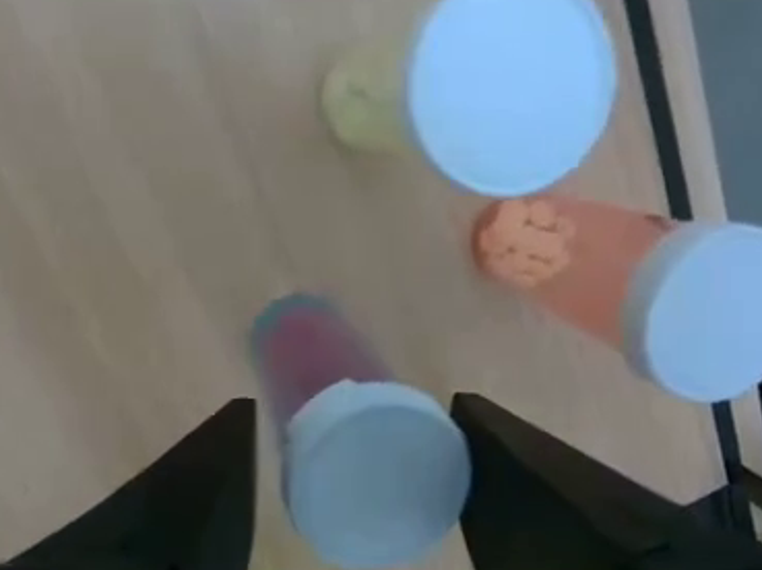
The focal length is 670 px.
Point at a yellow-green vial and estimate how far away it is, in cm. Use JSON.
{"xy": [509, 77], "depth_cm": 7.9}
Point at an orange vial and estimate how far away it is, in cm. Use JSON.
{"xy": [645, 298], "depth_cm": 9.4}
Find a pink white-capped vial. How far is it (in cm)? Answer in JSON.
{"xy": [341, 432], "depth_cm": 9.1}
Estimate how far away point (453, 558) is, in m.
0.176
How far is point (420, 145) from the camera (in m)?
0.080
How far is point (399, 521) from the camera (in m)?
0.094
